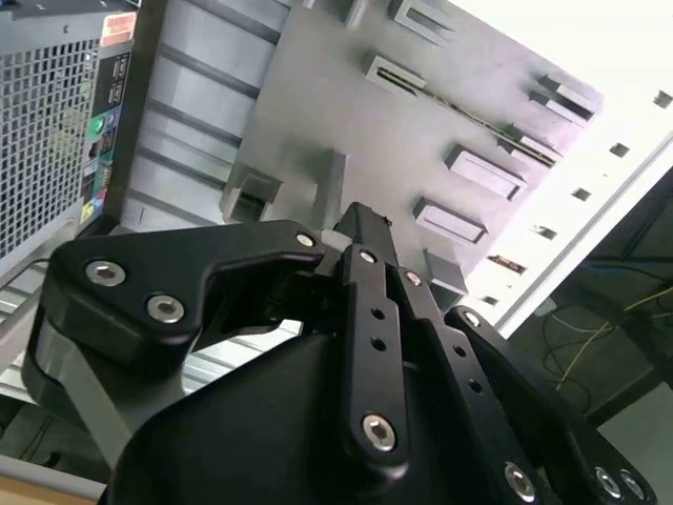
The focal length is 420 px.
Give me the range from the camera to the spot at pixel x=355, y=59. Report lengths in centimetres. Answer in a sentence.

Relative to the camera, the spot at pixel x=355, y=59 sits at a depth of 27.4 centimetres.

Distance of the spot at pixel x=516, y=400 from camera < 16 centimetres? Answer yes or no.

Yes.

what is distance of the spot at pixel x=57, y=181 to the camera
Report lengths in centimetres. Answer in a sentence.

From where the picture was taken, the spot at pixel x=57, y=181 is about 24.4 centimetres away.

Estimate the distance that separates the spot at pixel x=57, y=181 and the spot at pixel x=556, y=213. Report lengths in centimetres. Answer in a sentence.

In the real scene, the spot at pixel x=57, y=181 and the spot at pixel x=556, y=213 are separated by 35.6 centimetres, point to point.

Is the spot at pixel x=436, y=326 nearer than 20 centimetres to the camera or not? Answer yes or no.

Yes.

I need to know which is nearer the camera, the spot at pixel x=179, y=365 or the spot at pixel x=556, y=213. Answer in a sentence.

In the depth comparison of the spot at pixel x=179, y=365 and the spot at pixel x=556, y=213, the closer one is the spot at pixel x=179, y=365.

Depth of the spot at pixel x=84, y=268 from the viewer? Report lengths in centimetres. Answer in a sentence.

Measured from the camera, the spot at pixel x=84, y=268 is 7.2 centimetres away.

